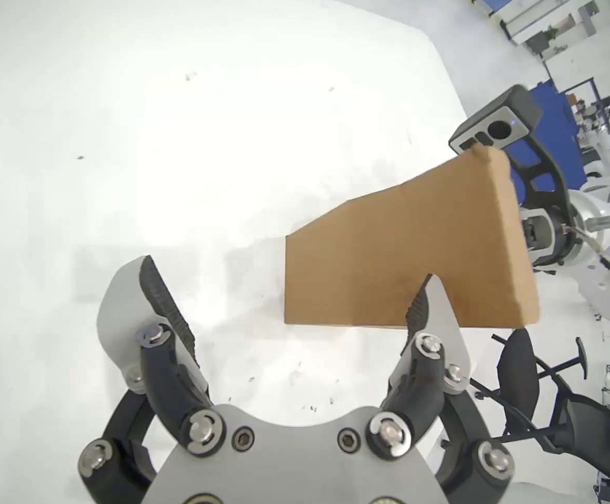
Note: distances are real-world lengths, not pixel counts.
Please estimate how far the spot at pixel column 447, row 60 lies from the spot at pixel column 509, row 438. About 344.1 cm.
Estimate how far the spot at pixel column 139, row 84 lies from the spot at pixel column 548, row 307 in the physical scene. About 391.1 cm.
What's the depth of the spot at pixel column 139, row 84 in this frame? About 18.0 cm.
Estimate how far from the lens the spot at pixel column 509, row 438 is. About 105.4 cm.
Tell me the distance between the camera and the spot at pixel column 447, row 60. About 273.2 cm.
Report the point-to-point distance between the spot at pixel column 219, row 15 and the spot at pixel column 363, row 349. About 36.1 cm.
